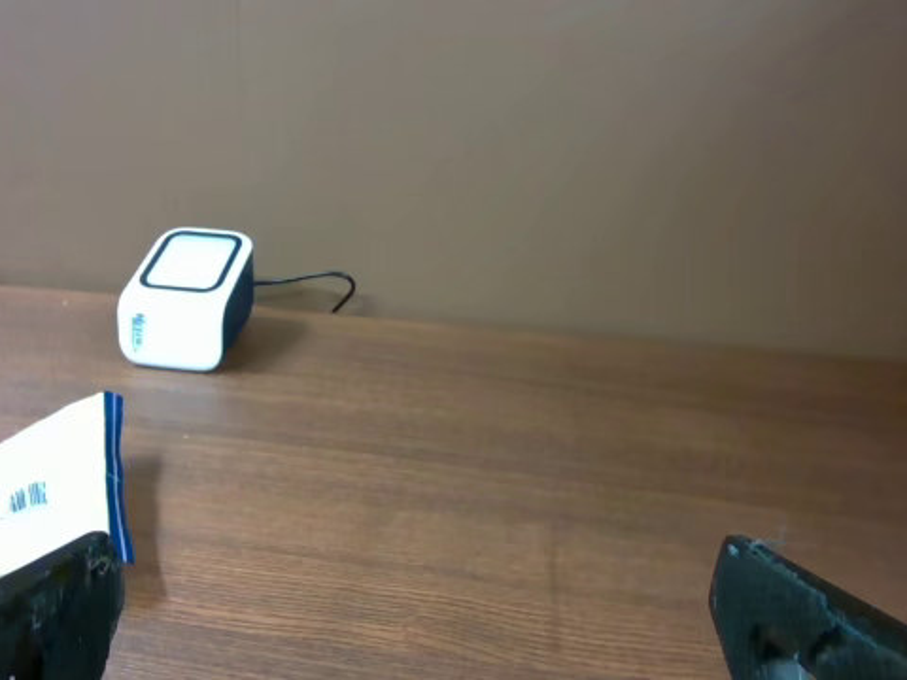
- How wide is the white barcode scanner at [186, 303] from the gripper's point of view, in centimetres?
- 10.3 centimetres.
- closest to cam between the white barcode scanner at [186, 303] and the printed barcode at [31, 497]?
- The printed barcode.
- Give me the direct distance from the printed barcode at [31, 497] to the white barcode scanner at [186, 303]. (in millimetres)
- 219 millimetres.
